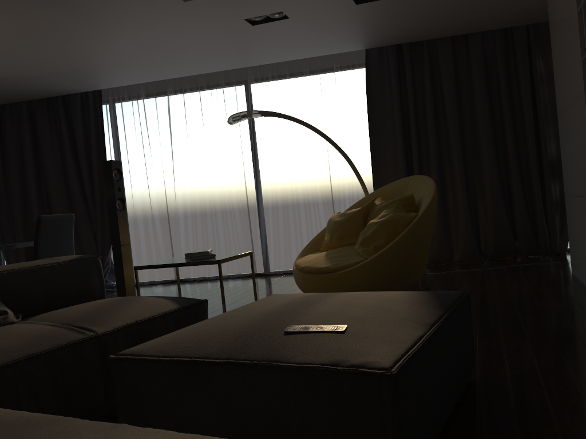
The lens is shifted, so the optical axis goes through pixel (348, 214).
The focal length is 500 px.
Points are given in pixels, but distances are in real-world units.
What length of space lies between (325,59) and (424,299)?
186 inches

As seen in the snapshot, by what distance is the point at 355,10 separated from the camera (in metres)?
4.41

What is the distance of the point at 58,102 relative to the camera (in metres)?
6.48

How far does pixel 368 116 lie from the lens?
571cm

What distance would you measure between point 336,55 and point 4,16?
3.43 meters

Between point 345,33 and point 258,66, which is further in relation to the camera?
point 258,66

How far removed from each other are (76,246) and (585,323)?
620 cm

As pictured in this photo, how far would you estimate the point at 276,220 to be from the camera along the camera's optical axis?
20.7 feet

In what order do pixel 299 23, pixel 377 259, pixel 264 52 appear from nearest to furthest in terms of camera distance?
1. pixel 377 259
2. pixel 299 23
3. pixel 264 52

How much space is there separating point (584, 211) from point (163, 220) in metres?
5.05

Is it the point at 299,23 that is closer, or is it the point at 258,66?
the point at 299,23

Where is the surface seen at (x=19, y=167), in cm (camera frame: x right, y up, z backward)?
(-434, 62, -664)

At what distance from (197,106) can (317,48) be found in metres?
1.98

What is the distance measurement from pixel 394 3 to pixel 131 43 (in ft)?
8.05

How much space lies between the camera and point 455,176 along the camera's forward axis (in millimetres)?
5616

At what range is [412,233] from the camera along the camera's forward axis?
11.4 ft

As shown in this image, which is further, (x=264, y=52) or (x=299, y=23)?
(x=264, y=52)

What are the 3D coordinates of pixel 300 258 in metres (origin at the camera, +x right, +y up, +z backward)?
(-0.43, -0.39, -4.48)

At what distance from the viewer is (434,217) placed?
3681 millimetres

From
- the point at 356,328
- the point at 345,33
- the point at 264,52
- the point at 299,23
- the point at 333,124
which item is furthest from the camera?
the point at 333,124

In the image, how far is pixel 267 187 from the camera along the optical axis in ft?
20.8

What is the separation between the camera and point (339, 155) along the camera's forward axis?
20.2 feet

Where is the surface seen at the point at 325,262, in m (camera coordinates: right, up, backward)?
(-0.17, -0.36, -3.79)
